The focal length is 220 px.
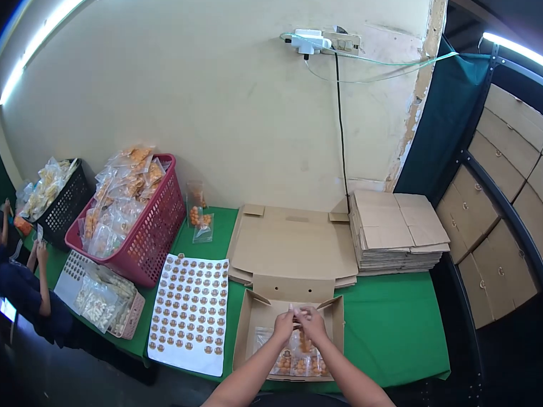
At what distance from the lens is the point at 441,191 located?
0.76m

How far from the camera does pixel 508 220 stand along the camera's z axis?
381 mm

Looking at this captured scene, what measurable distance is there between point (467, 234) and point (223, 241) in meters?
1.01

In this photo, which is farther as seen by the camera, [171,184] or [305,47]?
[171,184]

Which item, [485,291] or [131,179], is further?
[131,179]

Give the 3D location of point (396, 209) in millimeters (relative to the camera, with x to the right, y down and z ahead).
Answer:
(525, 31, 814)

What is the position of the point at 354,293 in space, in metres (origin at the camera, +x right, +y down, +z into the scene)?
(0.301, 0.342, 0.730)

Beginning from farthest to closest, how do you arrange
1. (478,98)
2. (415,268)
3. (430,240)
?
(415,268) > (430,240) > (478,98)

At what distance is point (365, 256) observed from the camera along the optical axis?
0.72 metres

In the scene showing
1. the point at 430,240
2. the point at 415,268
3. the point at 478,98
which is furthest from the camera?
the point at 415,268

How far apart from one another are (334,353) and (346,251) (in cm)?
47.0

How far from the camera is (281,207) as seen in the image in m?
1.03

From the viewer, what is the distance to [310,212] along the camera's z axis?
3.337 feet

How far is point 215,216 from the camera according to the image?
1.03 meters

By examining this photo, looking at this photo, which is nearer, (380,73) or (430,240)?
(380,73)

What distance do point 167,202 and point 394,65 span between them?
98.1cm

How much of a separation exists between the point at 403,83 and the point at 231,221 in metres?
0.91

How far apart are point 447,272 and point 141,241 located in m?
1.20

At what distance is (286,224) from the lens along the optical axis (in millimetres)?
955

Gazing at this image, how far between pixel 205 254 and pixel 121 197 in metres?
0.45

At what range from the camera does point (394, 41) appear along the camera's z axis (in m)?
0.45

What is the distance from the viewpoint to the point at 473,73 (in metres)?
0.39

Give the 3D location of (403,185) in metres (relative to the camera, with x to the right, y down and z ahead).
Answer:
(0.583, -0.077, 0.846)
